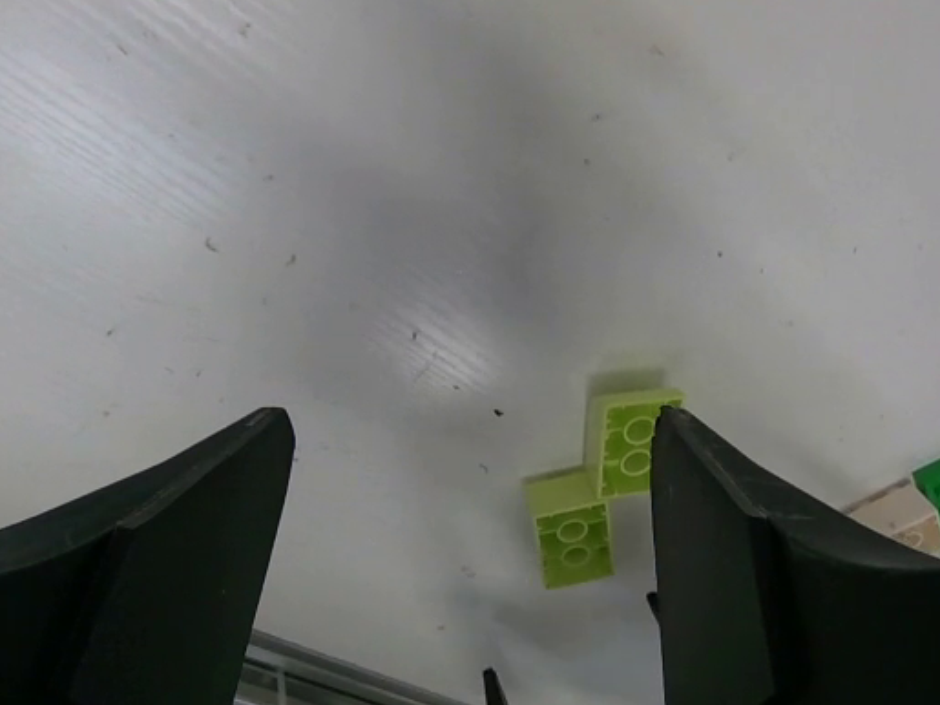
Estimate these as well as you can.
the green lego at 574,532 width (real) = 3.1 centimeters
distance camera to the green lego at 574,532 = 30.0 centimeters
